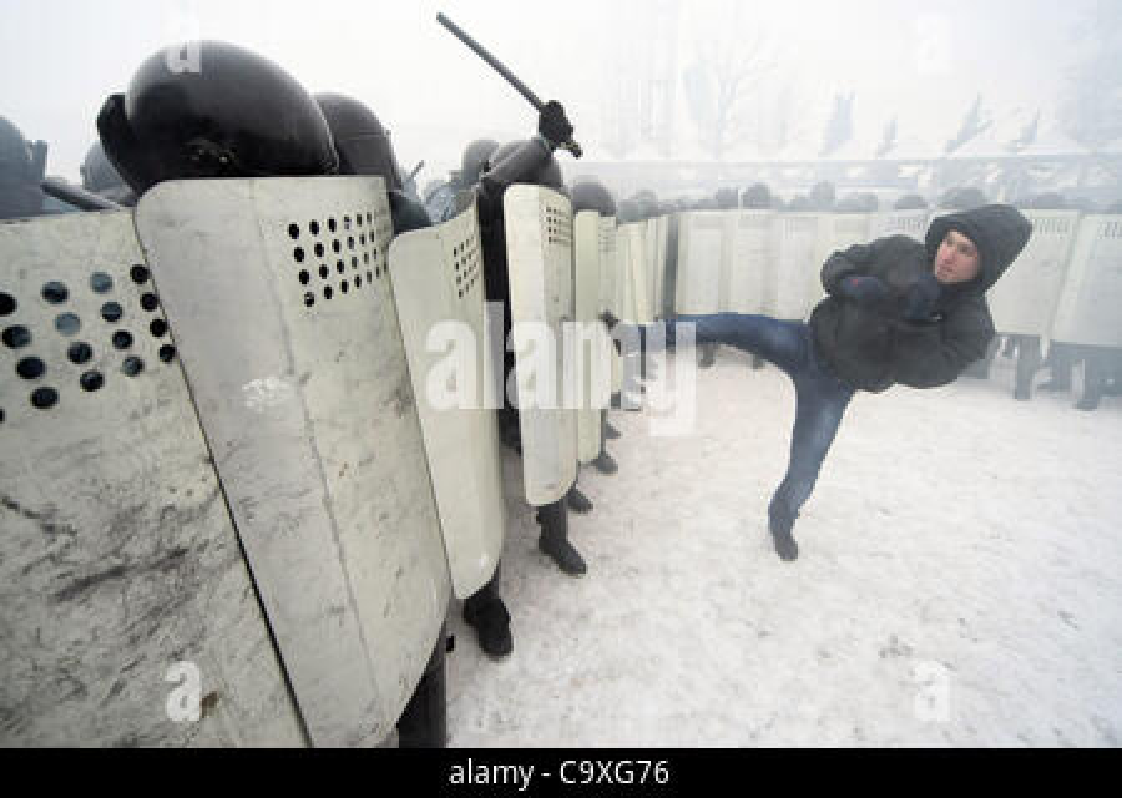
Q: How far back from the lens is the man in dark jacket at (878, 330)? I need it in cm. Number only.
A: 164.1
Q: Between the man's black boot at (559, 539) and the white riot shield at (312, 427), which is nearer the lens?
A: white riot shield
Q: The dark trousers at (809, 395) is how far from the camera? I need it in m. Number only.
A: 1.865
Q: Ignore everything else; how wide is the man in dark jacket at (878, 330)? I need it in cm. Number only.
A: 47.0
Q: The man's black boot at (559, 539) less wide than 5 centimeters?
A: no
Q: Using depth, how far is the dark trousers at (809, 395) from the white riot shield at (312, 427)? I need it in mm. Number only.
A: 1595
